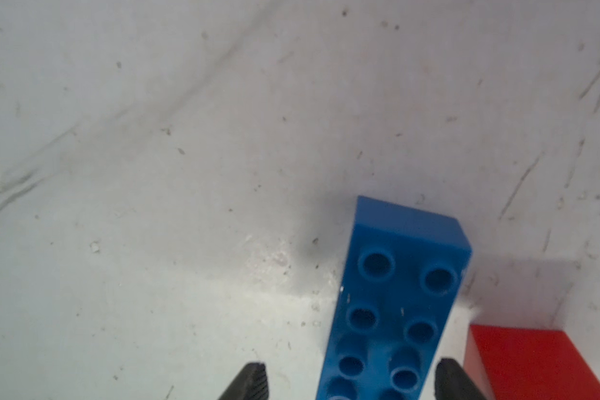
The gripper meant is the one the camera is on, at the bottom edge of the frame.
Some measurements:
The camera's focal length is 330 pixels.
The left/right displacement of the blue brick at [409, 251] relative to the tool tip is 0.6in right.
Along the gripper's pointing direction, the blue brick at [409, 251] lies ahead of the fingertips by 0.3in.
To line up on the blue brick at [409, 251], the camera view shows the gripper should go up.
